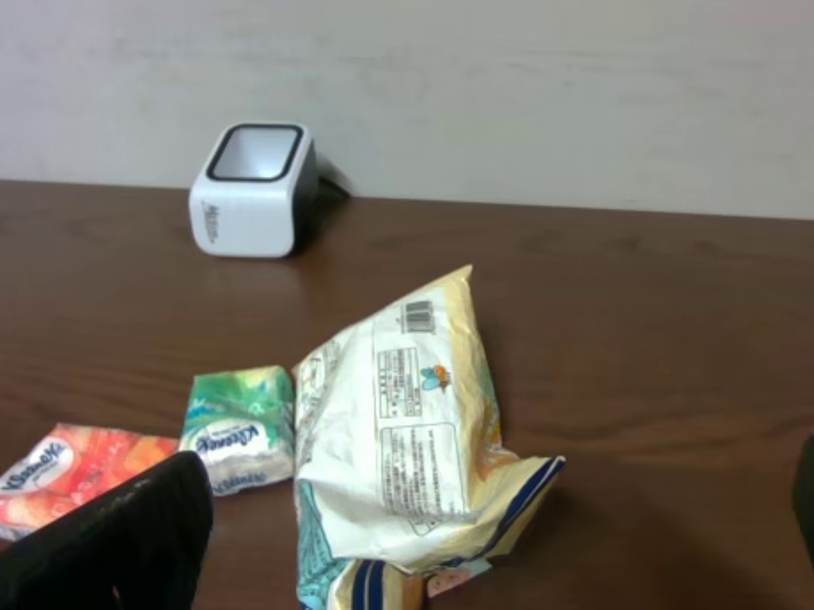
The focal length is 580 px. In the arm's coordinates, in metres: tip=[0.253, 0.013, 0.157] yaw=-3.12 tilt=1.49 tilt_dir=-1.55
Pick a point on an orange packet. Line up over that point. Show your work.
Orange packet: pixel (87, 458)
Going straight down, the gripper lands: below the picture
Gap right in the picture: about -0.190 m
Gap up in the picture: about 0.129 m
Picture right, in the arm's axes = (cos(yaw), sin(yaw)) = (cos(-3.12), sin(-3.12)) = (-1.000, -0.022)
Picture up, in the arm's axes = (-sin(yaw), cos(yaw)) = (0.022, -1.000)
Move = gap right * picture right + gap up * picture up = -0.190 * (-1.000, -0.022) + 0.129 * (0.022, -1.000) = (0.193, -0.125) m
Goal = tip + move = (0.253, 0.013) + (0.193, -0.125) = (0.446, -0.112) m
Distance to move = sqrt(0.193^2 + (-0.125)^2) = 0.230 m
Lined up already (within 0.02 m)? 0.230 >= 0.02, so no
